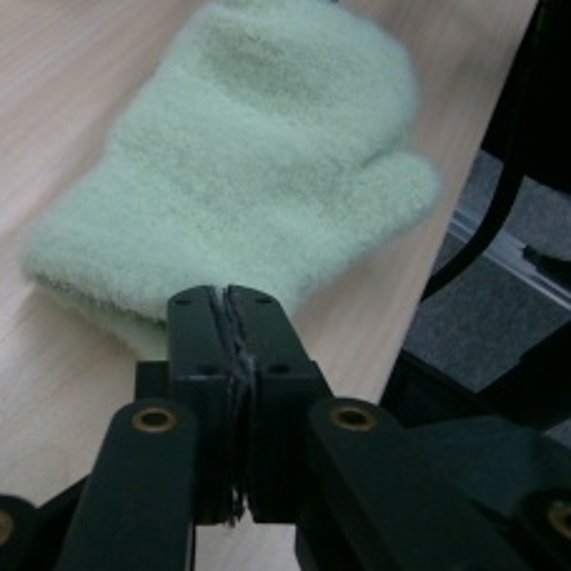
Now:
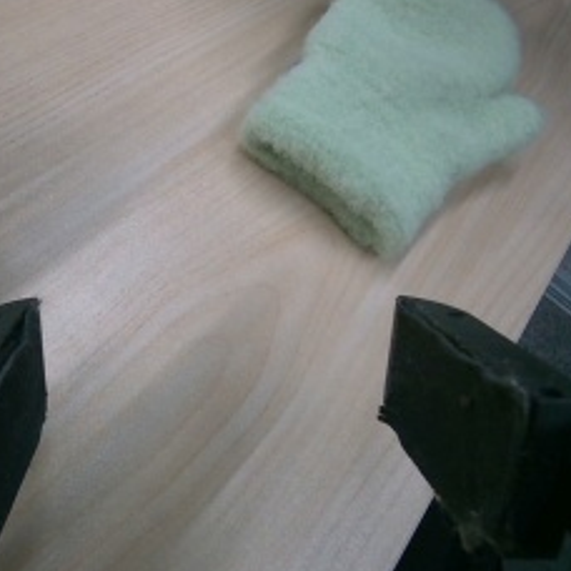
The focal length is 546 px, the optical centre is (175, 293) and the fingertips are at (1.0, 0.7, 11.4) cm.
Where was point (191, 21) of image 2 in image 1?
out of view
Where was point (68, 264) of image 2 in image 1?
out of view
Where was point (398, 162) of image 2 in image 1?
[221, 281]
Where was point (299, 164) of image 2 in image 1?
[79, 286]
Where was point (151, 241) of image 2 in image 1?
out of view
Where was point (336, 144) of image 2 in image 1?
[131, 256]
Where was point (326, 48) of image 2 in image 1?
[125, 147]
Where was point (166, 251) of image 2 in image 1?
out of view
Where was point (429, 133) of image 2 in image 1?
[265, 236]
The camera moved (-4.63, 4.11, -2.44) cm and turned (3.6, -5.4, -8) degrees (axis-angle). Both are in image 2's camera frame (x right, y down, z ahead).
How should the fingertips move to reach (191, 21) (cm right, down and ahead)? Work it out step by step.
In image 1: out of view, so can't triangulate
Depth ≈ 19.3 cm
Right of the camera = (x - centre x) × depth / focal length = (191 - 175) × 19.3 / 546 = 0.6 cm
Down from the camera = (y - centre y) × depth / focal length = (21 - 293) × 19.3 / 546 = -9.6 cm
Offset = (right, down, depth) - fingertips = (0.6, -9.6, 19.3) - (1.0, 0.7, 11.4) = (-0.4, -10.3, 7.9) cm
Between the fingers? no
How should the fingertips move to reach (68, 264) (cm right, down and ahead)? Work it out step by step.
In image 1: out of view, so can't triangulate
Depth ≈ 13.5 cm
Right of the camera = (x - centre x) × depth / focal length = (68 - 175) × 13.5 / 546 = -2.6 cm
Down from the camera = (y - centre y) × depth / focal length = (264 - 293) × 13.5 / 546 = -0.7 cm
Offset = (right, down, depth) - fingertips = (-2.6, -0.7, 13.5) - (1.0, 0.7, 11.4) = (-3.6, -1.4, 2.1) cm
Between the fingers? no
